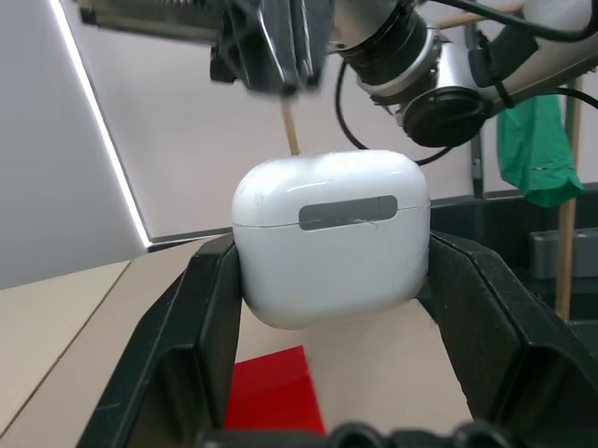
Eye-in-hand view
What's the range from the camera to the spot at pixel (197, 362)? A rough figure will do.
=> 61 mm.
What's the range from the camera to the spot at pixel (569, 60)? A rough figure will do.
=> 261 mm.
What's the range from the camera to the spot at pixel (377, 186)? A rough figure will do.
=> 85 mm.
What's the range from the camera to the spot at pixel (221, 403)? A rough figure will do.
=> 70 mm.
What's the range from the camera to the spot at pixel (274, 245)? A rough figure will do.
=> 84 mm.
What's the range from the camera to the spot at pixel (427, 89)? A rough figure will do.
=> 284 mm.
Estimate the distance from the camera to the spot at pixel (48, 353). A rough figure will do.
=> 428 mm.
